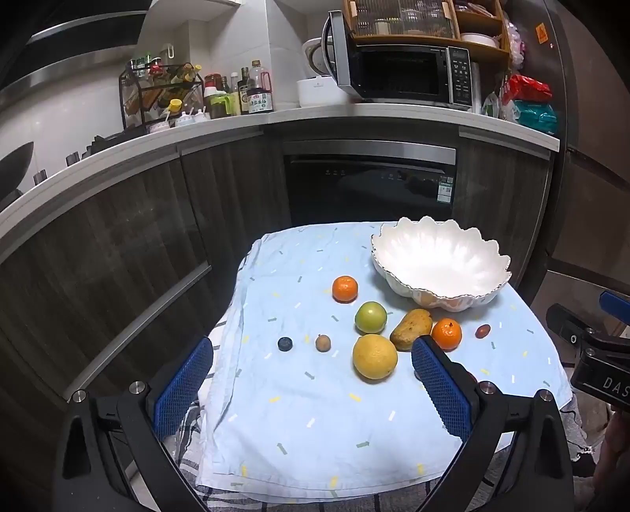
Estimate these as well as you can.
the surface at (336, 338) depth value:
0.349 m
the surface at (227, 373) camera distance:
0.301 m
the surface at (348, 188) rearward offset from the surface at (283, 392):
0.499 m
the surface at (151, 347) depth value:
0.511 m
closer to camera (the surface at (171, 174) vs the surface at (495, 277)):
The surface at (495, 277)
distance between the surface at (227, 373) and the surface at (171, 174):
0.475 m
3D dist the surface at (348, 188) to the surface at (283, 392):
0.676 m
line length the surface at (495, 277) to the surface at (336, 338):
0.323 m
